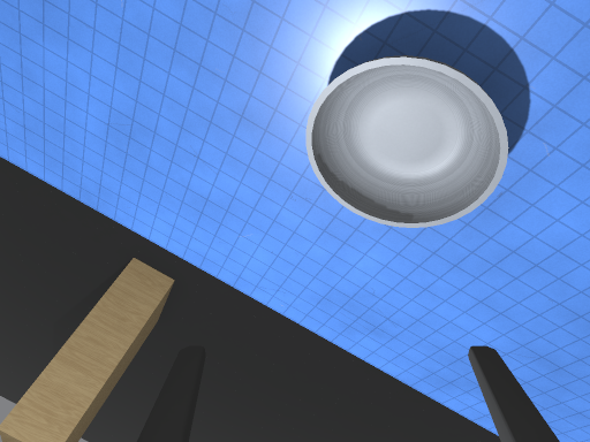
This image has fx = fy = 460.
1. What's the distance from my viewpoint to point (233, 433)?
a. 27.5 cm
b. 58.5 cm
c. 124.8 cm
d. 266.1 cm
d.
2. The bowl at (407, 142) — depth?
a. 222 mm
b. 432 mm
a.
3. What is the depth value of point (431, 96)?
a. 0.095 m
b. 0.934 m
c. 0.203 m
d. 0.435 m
c.
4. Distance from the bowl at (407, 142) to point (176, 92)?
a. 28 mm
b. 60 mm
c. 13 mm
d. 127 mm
d.
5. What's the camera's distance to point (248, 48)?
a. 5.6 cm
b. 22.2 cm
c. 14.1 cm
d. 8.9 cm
b.
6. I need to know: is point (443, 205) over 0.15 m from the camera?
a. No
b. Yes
b.
